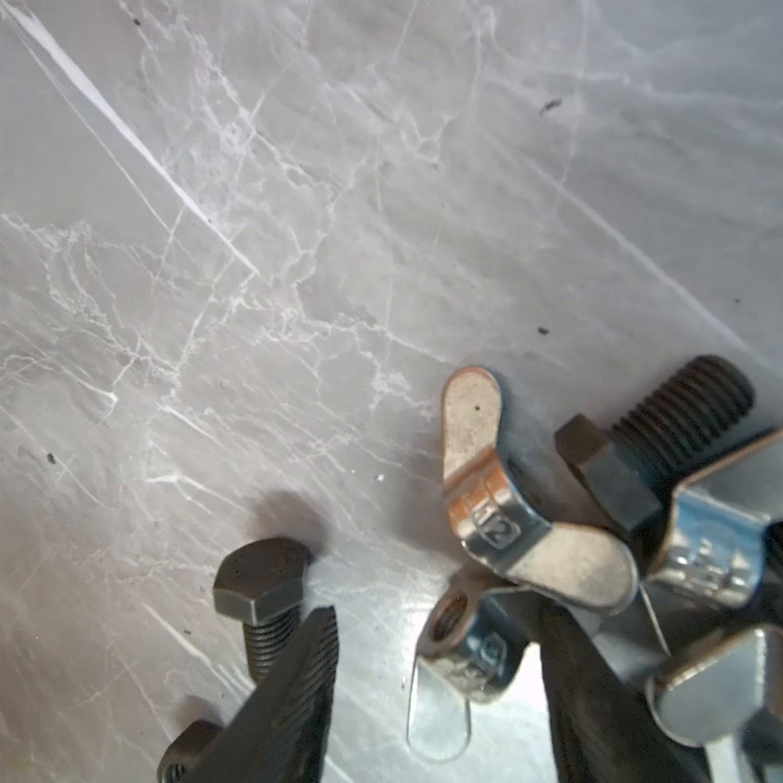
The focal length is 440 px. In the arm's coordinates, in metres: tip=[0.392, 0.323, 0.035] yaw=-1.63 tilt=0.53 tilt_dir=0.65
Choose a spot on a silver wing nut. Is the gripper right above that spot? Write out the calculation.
Silver wing nut: at (460, 654)
Spot straight below the gripper: (439, 622)
Gap right in the image ≈ 0.005 m
Gap up in the image ≈ -0.004 m
Image right, in the arm's axes = (cos(yaw), sin(yaw)) = (cos(-1.63), sin(-1.63)) = (-0.059, -0.998)
Image up, in the arm's axes = (-sin(yaw), cos(yaw)) = (0.998, -0.059)
Move = gap right × image right + gap up × image up = 0.005 × (-0.059, -0.998) + (-0.004) × (0.998, -0.059) = (-0.004, -0.005) m
Goal = tip + move = (0.392, 0.323) + (-0.004, -0.005) = (0.388, 0.318) m
Distance to move = √((-0.004)² + (-0.005)²) = 0.006 m
Lined up (within 0.02 m)? 0.006 < 0.02, so yes
